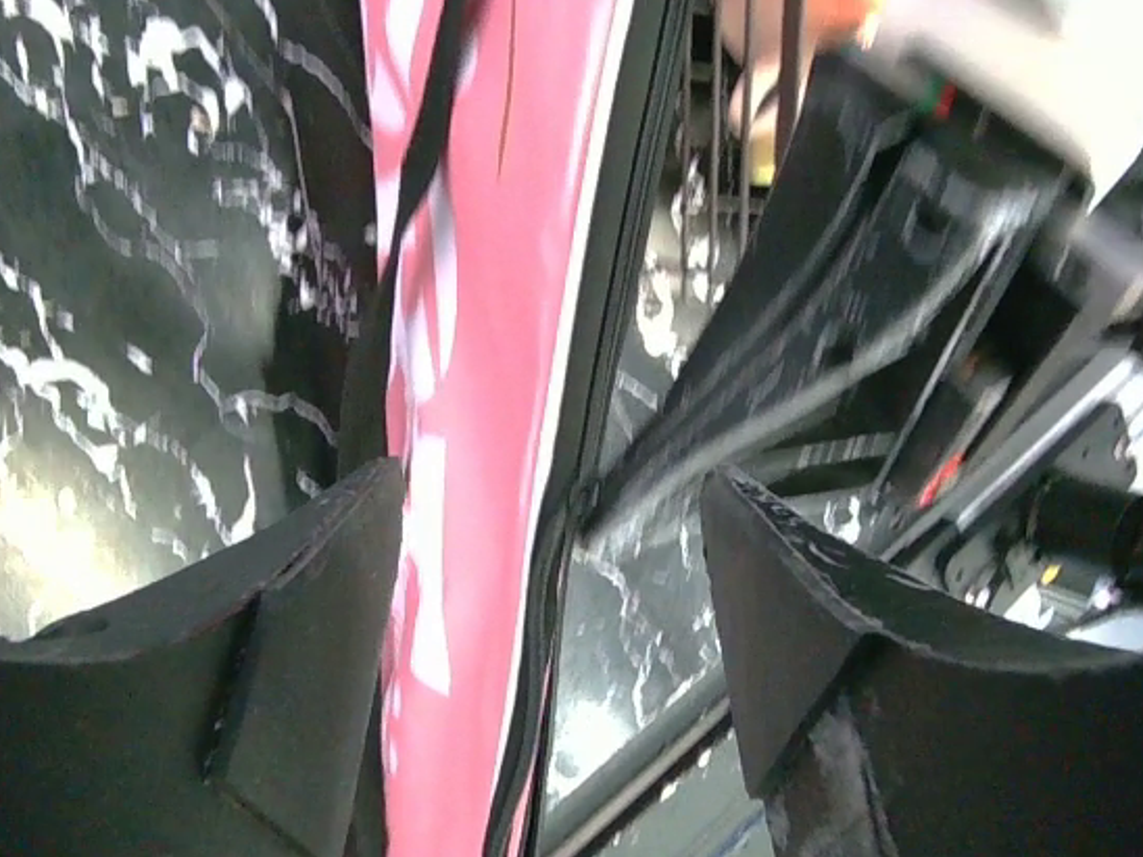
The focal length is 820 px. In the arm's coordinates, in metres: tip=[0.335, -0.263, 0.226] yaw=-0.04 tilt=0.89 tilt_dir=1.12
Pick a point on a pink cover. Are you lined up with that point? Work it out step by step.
Pink cover: pixel (495, 251)
Spot straight below the gripper: (328, 382)
Gap right in the image ≈ 0.013 m
Gap up in the image ≈ 0.046 m
Image right, in the arm's axes = (cos(yaw), sin(yaw)) = (cos(-0.04), sin(-0.04)) = (0.999, -0.040)
Image up, in the arm's axes = (-sin(yaw), cos(yaw)) = (0.040, 0.999)
Move = gap right * image right + gap up * image up = 0.013 * (0.999, -0.040) + 0.046 * (0.040, 0.999) = (0.015, 0.045) m
New position = tip + move = (0.335, -0.263) + (0.015, 0.045) = (0.350, -0.218) m
Distance to move = sqrt(0.015^2 + 0.045^2) = 0.047 m
Lined up (within 0.02 m)? 0.047 >= 0.02, so no
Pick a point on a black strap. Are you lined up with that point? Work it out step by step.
Black strap: pixel (439, 99)
Spot straight below the gripper: (328, 382)
Gap right in the image ≈ 0.006 m
Gap up in the image ≈ 0.088 m
Image right, in the arm's axes = (cos(yaw), sin(yaw)) = (cos(-0.04), sin(-0.04)) = (0.999, -0.040)
Image up, in the arm's axes = (-sin(yaw), cos(yaw)) = (0.040, 0.999)
Move = gap right * image right + gap up * image up = 0.006 * (0.999, -0.040) + 0.088 * (0.040, 0.999) = (0.010, 0.088) m
New position = tip + move = (0.335, -0.263) + (0.010, 0.088) = (0.345, -0.175) m
Distance to move = sqrt(0.010^2 + 0.088^2) = 0.089 m
Lined up (within 0.02 m)? 0.089 >= 0.02, so no
